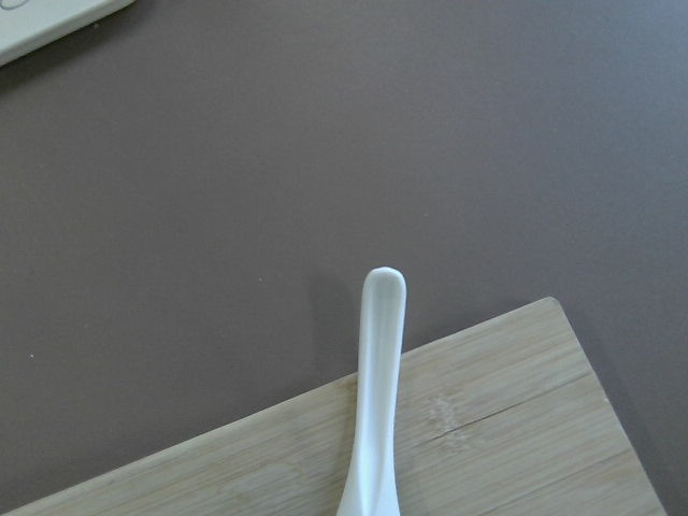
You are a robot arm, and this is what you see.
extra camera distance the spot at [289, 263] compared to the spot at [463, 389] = 3.0 cm
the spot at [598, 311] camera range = 21.4 cm
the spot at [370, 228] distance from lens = 22.6 cm
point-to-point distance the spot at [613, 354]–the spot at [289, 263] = 14.3 cm
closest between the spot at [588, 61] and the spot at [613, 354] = The spot at [613, 354]
